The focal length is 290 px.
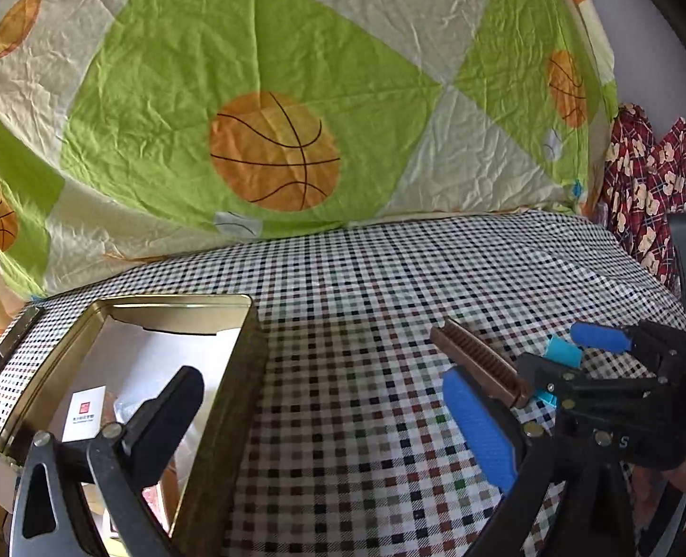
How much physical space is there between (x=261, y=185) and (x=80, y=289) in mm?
360

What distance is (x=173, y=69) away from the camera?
22.0 centimetres

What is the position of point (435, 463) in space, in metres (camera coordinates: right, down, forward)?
(0.058, 0.111, 0.143)

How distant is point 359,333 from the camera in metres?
0.244

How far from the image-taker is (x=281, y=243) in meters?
0.394

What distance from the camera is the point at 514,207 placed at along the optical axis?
1.419ft

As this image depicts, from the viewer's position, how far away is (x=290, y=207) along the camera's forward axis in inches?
14.02

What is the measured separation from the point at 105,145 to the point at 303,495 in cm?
41.2

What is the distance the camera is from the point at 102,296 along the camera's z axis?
316mm

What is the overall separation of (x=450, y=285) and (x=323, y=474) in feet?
0.731

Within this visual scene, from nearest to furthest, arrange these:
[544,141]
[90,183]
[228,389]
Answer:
[228,389] → [90,183] → [544,141]

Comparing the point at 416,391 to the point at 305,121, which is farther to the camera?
the point at 305,121

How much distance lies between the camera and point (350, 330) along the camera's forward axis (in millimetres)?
248

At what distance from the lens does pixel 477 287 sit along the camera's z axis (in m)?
0.285

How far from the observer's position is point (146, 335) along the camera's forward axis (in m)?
0.235

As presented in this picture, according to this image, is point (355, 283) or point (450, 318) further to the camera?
point (355, 283)

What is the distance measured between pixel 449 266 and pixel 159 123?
0.382 m

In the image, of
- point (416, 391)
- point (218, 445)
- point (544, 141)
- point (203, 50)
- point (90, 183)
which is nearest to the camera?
point (218, 445)

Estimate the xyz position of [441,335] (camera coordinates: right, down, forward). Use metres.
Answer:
(0.079, 0.045, 0.218)

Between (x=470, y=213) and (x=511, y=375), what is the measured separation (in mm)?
318

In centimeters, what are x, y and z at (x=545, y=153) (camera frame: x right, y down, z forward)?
(36.7, -22.4, 38.9)

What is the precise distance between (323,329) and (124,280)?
32.3 cm
